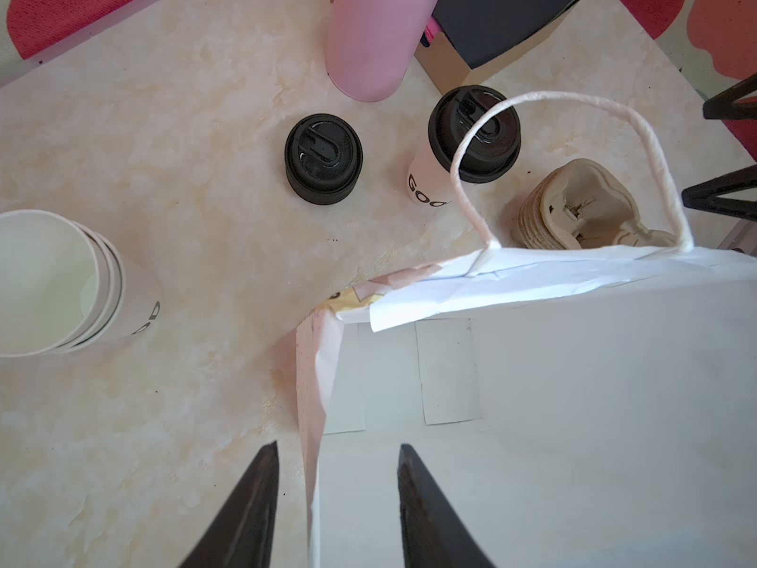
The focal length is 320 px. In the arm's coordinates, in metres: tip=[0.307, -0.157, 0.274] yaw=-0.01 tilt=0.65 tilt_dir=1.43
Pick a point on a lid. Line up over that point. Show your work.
Lid: at (323, 150)
Going straight down, the gripper lands at: (328, 443)
Offset right in the picture ≈ 0.012 m
Offset up in the picture ≈ 0.223 m
Picture right, in the arm's axes = (cos(yaw), sin(yaw)) = (cos(-0.01), sin(-0.01)) = (1.000, -0.010)
Picture up, in the arm's axes = (-sin(yaw), cos(yaw)) = (0.010, 1.000)
Move = offset right × picture right + offset up × picture up = 0.012 × (1.000, -0.010) + 0.223 × (0.010, 1.000) = (0.014, 0.223) m
Target = tip + move = (0.307, -0.157) + (0.014, 0.223) = (0.321, 0.066) m
Length of the move = √(0.014² + 0.223²) = 0.223 m
Already lined up (within 0.02 m)? 0.223 ≥ 0.02, so no
